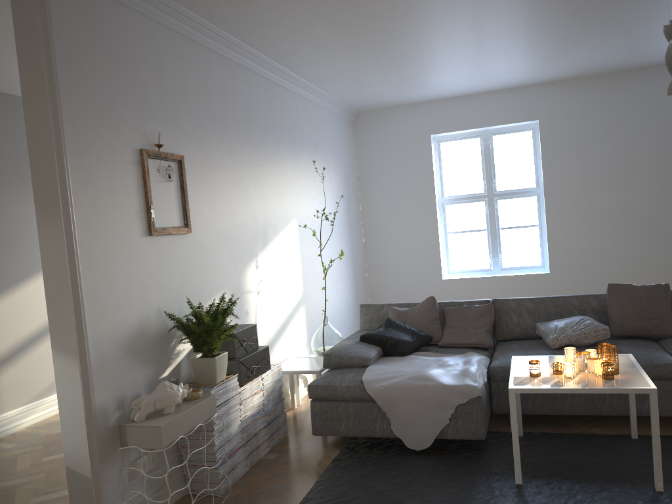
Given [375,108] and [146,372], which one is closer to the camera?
[146,372]

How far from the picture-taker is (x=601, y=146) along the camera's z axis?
6286 mm

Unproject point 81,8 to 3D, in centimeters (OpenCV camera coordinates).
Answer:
(-121, -121, 278)

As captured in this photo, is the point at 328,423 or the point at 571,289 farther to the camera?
the point at 571,289

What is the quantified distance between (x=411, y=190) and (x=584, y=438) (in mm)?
4002

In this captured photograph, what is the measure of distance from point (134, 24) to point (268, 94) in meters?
1.72

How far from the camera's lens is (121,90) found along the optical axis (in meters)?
3.01

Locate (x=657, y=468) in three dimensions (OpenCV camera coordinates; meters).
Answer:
(1.53, 0.99, 2.77)

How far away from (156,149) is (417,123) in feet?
13.9

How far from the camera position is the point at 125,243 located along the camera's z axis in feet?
9.72

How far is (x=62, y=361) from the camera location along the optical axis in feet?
8.65

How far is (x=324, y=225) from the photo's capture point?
5.87 meters

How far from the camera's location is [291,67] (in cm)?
491

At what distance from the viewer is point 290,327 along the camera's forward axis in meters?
4.87

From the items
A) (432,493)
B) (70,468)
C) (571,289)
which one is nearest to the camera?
(70,468)

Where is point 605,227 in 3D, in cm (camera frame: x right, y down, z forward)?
(293, -37, 634)

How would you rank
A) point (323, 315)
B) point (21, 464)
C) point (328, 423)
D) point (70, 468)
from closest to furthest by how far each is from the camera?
point (70, 468) → point (328, 423) → point (21, 464) → point (323, 315)

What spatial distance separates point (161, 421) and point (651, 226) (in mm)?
5560

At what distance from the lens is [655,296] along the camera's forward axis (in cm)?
406

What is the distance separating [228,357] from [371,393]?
0.90m

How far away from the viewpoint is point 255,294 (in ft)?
14.1

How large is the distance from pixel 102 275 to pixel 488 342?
2735mm

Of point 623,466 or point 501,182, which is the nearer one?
point 623,466
